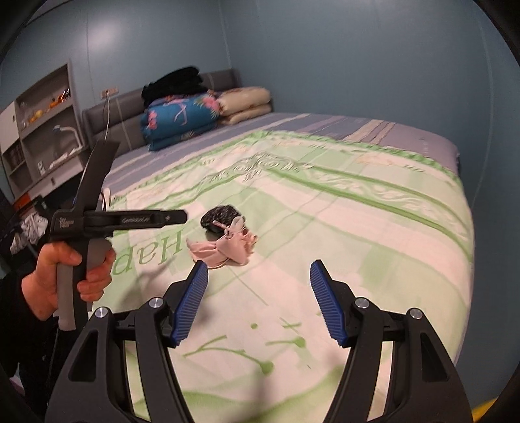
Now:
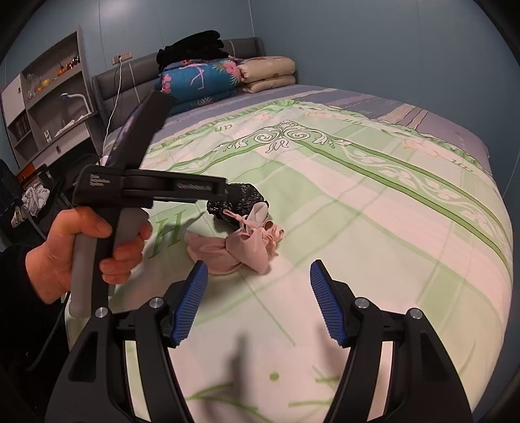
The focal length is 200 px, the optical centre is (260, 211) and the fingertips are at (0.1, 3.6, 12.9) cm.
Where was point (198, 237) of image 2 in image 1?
[196, 243]
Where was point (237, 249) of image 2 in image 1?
[224, 248]
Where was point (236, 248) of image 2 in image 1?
[224, 248]
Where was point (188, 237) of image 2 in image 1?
[188, 243]
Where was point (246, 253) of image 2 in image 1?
[230, 249]
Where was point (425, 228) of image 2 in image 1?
[367, 222]
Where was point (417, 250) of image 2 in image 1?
[359, 238]
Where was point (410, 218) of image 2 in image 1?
[355, 216]
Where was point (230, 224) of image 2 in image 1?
[218, 234]
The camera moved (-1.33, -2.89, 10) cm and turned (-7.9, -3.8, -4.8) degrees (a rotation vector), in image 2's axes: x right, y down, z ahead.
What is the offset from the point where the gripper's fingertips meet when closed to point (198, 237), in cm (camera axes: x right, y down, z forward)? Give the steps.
Same point in image 1: (196, 243)
Lens distortion: small
With the camera's turn undone = (196, 243) rotated by (7.9, 3.8, 4.8) degrees = (210, 210)
Disparity in y = 210 - 237 = -27 px
Pixels from centre = 210 - 211 = -1 px
Depth = (focal length * move down - pixels from centre * move ahead) / disparity = (200 * (-2.89) - (-1) * 10) / (-27) = (-578 - (-10)) / (-27) = -568 / (-27) = 21.0 cm
Right of the camera: about -6.7 cm
Down from the camera: about 2.9 cm
From the fingertips = (right, down, depth) - fingertips = (-6.7, 2.9, 21.0) - (0.1, 3.6, 12.9) = (-6.8, -0.7, 8.1) cm
Between the fingers? no
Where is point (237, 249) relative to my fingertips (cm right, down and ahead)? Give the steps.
Same point in image 1: (224, 248)
Lens distortion: small
With the camera's turn undone = (224, 248) rotated by (7.9, 3.8, 4.8) degrees = (236, 217)
Disparity in y = 217 - 249 = -32 px
Pixels from centre = 217 - 211 = 6 px
Depth = (focal length * move down - pixels from centre * move ahead) / disparity = (200 * (-2.89) - 6 * 10) / (-32) = (-578 - 60) / (-32) = -638 / (-32) = 19.9 cm
Right of the camera = (x - centre x) * depth / focal length = (237 - 260) * 19.9 / 200 = -2.3 cm
Down from the camera = (y - centre y) * depth / focal length = (249 - 211) * 19.9 / 200 = 3.8 cm
From the fingertips = (right, down, depth) - fingertips = (-2.3, 3.8, 19.9) - (0.1, 3.6, 12.9) = (-2.4, 0.2, 7.0) cm
Between the fingers? no
